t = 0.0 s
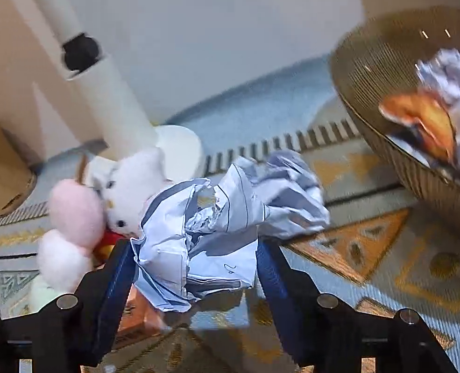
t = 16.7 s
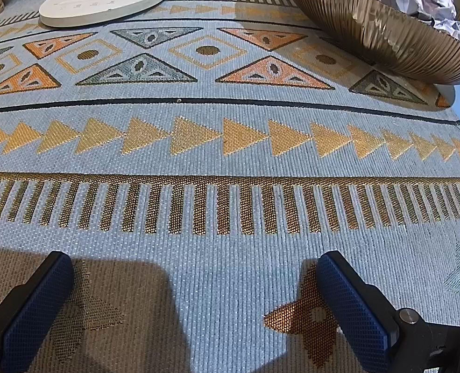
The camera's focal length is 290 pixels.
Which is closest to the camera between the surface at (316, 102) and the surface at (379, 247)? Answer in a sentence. Out of the surface at (316, 102) and the surface at (379, 247), closest to the camera is the surface at (379, 247).
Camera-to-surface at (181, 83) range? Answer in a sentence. In this image, the depth of the surface at (181, 83) is roughly 21.1 cm.
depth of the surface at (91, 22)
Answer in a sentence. The range from the camera to the surface at (91, 22) is 27.0 cm.
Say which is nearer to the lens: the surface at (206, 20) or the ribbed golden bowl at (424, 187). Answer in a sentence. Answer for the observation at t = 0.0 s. Looking at the surface at (206, 20) and the ribbed golden bowl at (424, 187), what sits nearer the lens is the ribbed golden bowl at (424, 187).
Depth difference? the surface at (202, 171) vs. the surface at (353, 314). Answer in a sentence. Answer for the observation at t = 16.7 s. The depth offset of the surface at (202, 171) relative to the surface at (353, 314) is 7.0 cm.
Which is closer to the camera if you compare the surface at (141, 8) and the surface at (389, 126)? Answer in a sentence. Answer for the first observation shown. For the surface at (141, 8) versus the surface at (389, 126), closer to the camera is the surface at (389, 126).
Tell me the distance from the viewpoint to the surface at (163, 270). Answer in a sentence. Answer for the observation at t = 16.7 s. The surface at (163, 270) has a depth from the camera of 12.6 cm.
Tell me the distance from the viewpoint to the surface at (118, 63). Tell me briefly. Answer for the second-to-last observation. The surface at (118, 63) is at a depth of 27.6 cm.
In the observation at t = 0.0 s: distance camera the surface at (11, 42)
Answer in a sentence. The surface at (11, 42) appears at a camera distance of 24.7 cm.
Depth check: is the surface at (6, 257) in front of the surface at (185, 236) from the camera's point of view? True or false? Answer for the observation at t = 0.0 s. false
